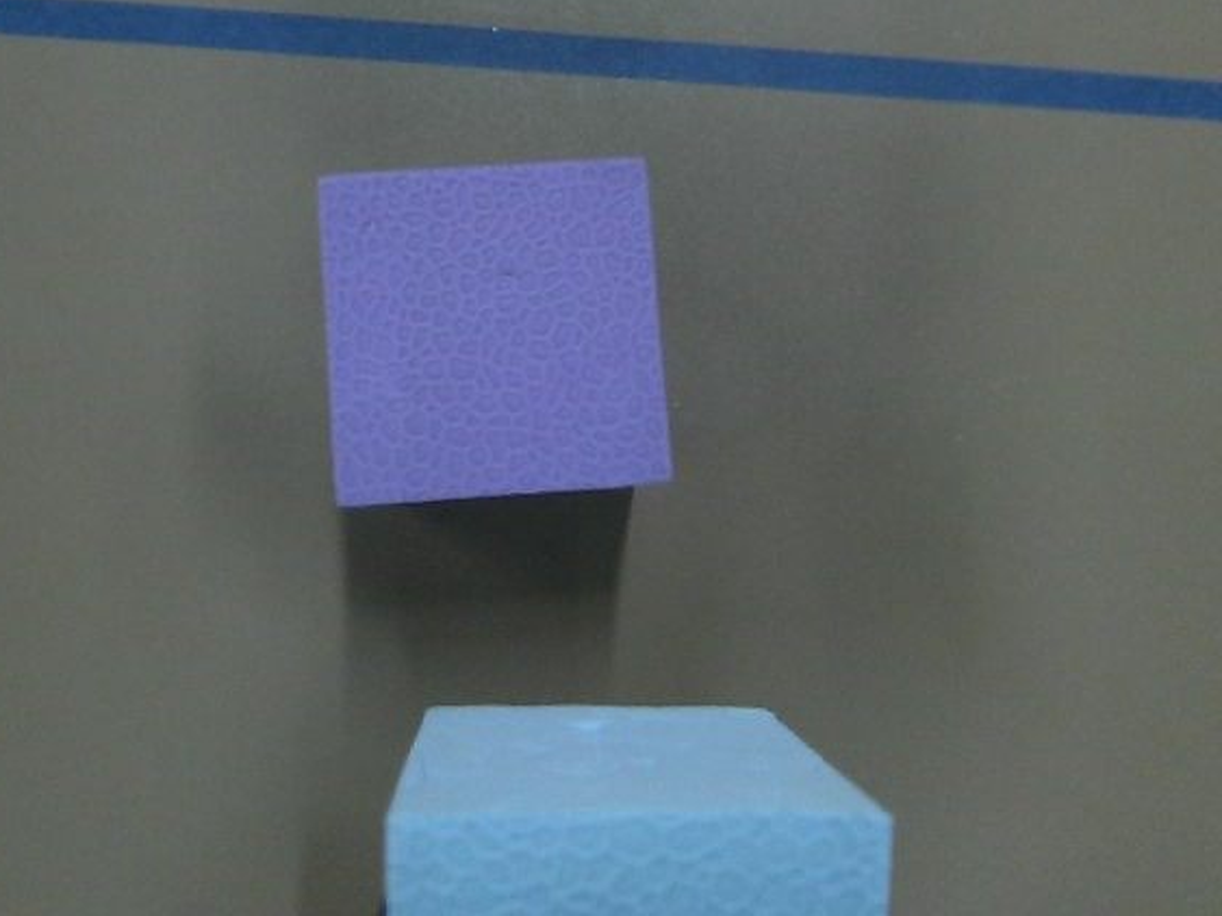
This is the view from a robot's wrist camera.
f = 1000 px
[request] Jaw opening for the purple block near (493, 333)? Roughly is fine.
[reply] 6 centimeters
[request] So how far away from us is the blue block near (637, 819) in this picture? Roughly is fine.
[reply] 12 centimeters
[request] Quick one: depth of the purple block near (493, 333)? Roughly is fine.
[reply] 18 centimeters
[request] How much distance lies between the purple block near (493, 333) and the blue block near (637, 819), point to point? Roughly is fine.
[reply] 9 centimeters
